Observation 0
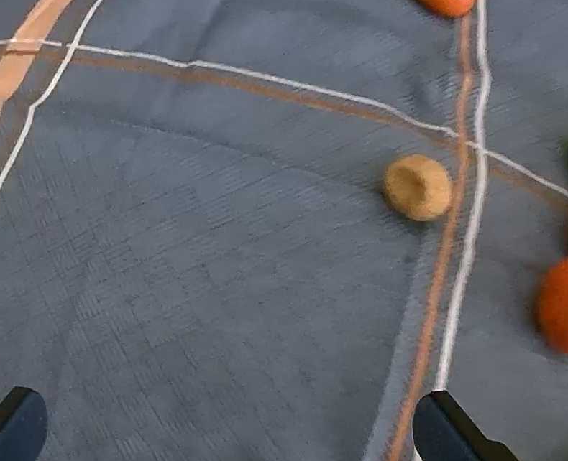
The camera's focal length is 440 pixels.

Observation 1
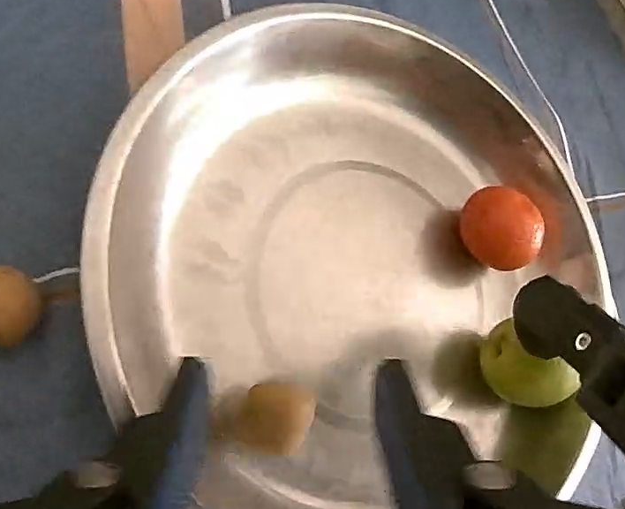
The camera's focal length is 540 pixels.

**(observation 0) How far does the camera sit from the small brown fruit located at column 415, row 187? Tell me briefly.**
16.1 centimeters.

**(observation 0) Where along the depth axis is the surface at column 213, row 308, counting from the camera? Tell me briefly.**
Approximately 16.0 centimeters.

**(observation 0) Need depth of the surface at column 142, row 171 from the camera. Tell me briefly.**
17.5 centimeters.

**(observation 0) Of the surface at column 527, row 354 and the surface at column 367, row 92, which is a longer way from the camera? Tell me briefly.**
The surface at column 367, row 92, by depth.

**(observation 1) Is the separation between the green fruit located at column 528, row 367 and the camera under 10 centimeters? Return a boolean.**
false

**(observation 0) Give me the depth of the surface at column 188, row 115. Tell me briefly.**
Close to 18.4 centimeters.

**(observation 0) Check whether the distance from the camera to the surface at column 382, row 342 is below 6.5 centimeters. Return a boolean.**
false

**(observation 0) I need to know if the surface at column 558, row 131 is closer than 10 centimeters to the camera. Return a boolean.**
false

